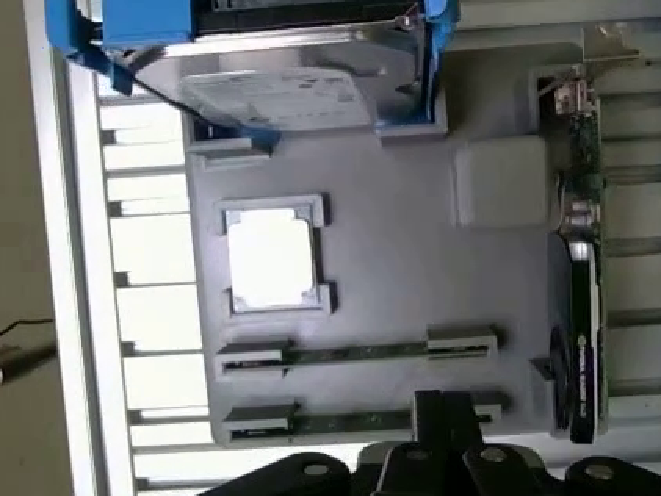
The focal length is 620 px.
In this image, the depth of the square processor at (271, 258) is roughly 0.327 metres.
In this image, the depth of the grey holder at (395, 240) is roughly 0.331 metres.
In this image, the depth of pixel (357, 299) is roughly 0.335 metres.
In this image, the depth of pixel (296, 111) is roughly 0.280 metres.
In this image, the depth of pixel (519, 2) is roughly 0.324 metres.
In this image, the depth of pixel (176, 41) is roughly 0.184 metres.
